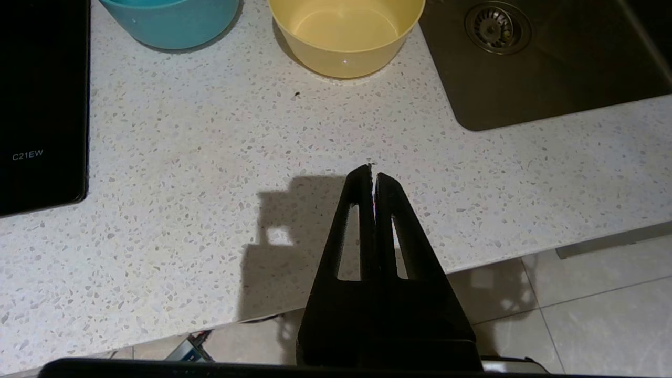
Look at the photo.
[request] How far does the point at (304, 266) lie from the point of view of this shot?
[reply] 238 mm
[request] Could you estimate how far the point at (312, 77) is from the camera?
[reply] 290 mm
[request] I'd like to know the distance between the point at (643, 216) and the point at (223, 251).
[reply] 313 mm
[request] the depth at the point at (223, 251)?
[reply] 239 mm
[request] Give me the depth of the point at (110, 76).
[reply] 285 mm
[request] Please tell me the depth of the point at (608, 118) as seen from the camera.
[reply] 286 mm
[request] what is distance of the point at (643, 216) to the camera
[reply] 257 mm
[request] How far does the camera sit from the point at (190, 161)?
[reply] 261 mm
